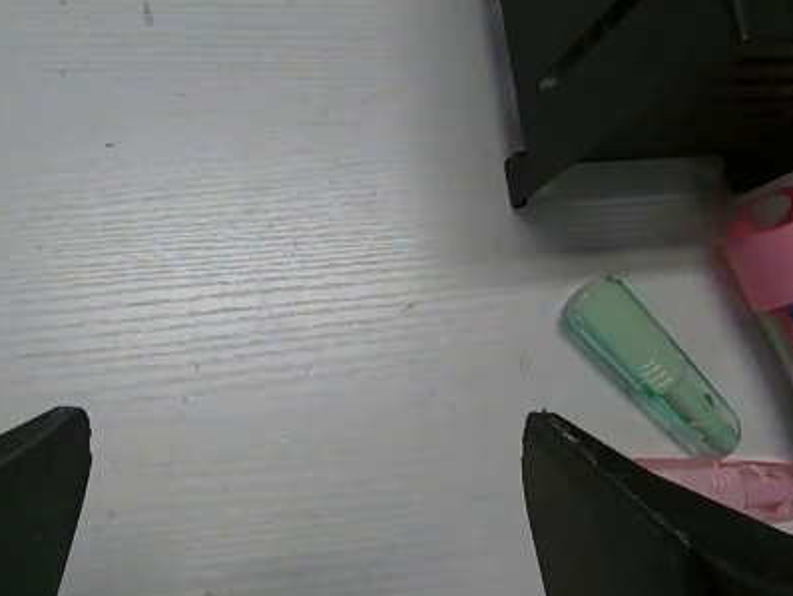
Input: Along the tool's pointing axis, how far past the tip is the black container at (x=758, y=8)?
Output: around 9.5 centimetres
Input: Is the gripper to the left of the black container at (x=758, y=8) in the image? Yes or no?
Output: yes
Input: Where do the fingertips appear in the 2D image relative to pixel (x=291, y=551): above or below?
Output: above
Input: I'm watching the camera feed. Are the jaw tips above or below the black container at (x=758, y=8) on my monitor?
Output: below
